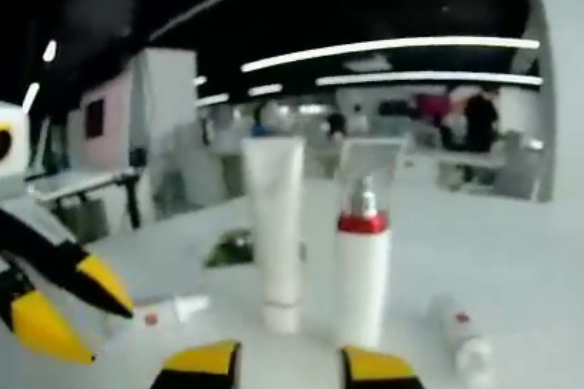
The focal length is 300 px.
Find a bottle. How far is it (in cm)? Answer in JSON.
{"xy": [363, 228], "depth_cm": 21.5}
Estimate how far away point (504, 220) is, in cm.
58.4
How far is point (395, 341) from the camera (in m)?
0.258
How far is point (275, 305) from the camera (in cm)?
28.5
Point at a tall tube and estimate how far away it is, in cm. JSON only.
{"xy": [271, 160], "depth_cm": 26.0}
